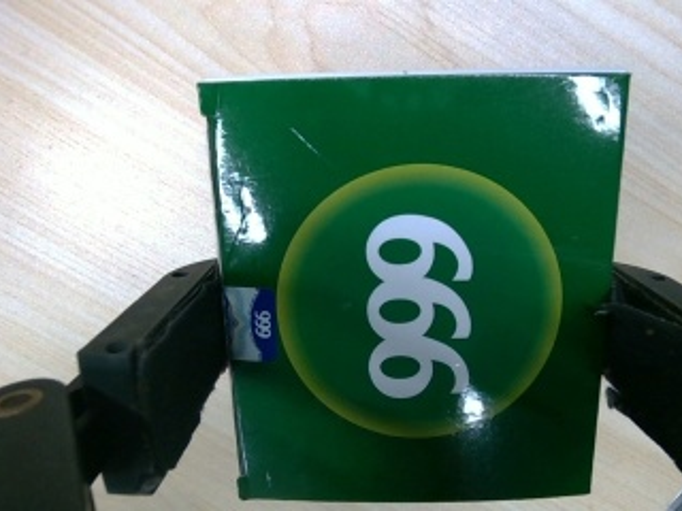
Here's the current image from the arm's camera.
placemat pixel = Not in this picture.
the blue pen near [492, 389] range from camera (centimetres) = No blue pen in this image.
